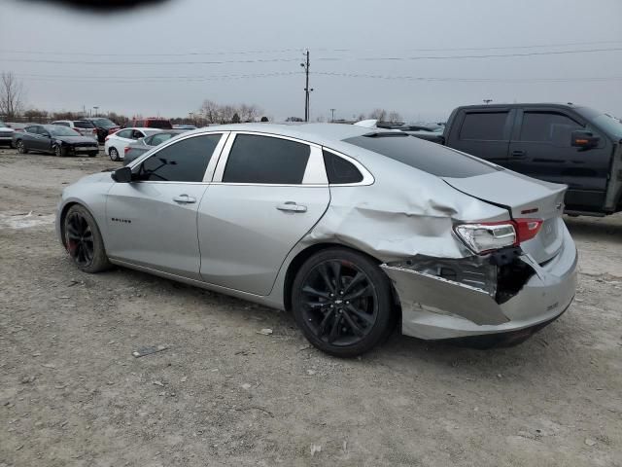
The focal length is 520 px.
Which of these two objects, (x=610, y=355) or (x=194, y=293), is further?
(x=194, y=293)

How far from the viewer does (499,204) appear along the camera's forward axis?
2998mm

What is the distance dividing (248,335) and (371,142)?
1.66 metres

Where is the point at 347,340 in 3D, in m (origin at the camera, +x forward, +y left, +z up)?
(3.39, -0.24, -0.69)

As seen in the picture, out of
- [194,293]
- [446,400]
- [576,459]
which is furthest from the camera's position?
[194,293]

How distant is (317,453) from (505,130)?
21.4 ft

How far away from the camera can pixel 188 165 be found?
4.25 metres

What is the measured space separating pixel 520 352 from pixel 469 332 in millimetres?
890

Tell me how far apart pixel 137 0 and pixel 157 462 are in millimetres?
2418

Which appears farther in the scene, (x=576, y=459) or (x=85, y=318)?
(x=85, y=318)

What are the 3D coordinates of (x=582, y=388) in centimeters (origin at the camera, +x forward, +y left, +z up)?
(317, -165, -94)

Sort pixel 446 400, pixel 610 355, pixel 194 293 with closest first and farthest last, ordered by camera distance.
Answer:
1. pixel 446 400
2. pixel 610 355
3. pixel 194 293

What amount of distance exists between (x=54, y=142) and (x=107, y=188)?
1916 cm

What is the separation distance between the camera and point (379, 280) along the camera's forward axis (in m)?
3.15

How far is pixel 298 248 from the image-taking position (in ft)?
11.4

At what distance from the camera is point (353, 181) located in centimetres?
335

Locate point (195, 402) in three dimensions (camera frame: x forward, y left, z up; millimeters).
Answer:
(2934, 648, -949)

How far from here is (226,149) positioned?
160 inches

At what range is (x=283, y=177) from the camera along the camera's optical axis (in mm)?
3678

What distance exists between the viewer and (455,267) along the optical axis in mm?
2926

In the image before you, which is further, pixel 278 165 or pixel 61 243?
pixel 61 243

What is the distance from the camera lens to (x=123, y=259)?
4.67 m

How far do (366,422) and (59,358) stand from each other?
2037 mm
